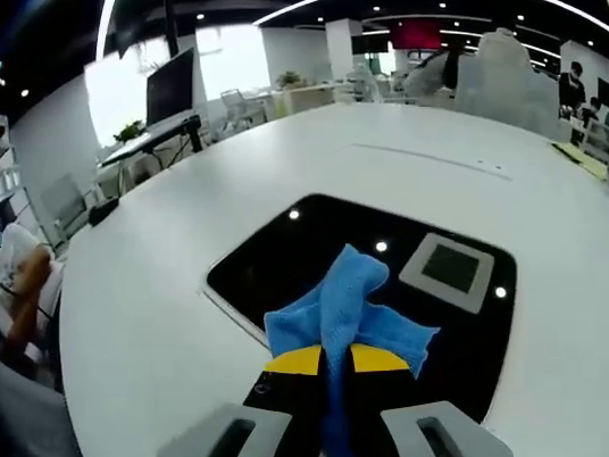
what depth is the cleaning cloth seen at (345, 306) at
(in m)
0.11
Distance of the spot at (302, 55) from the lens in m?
4.93
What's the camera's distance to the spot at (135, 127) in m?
1.97
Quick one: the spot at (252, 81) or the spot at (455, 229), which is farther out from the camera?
spot at (252, 81)
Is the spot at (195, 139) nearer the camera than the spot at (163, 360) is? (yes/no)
no
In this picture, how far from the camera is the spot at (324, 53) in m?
5.28
